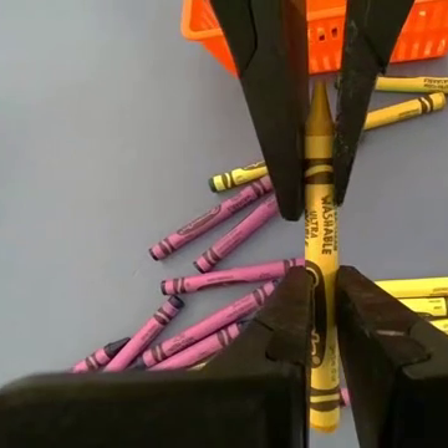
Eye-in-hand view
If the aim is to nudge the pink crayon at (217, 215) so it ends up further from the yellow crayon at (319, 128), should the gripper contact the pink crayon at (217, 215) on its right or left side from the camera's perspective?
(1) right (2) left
(1) right

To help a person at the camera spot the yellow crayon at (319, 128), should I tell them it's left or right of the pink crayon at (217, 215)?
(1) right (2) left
(1) right

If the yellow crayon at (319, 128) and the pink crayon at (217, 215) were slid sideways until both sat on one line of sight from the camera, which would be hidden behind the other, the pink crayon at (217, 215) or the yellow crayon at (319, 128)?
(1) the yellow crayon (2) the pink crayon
(2) the pink crayon

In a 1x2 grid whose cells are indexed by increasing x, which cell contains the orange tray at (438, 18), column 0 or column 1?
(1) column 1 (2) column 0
(1) column 1

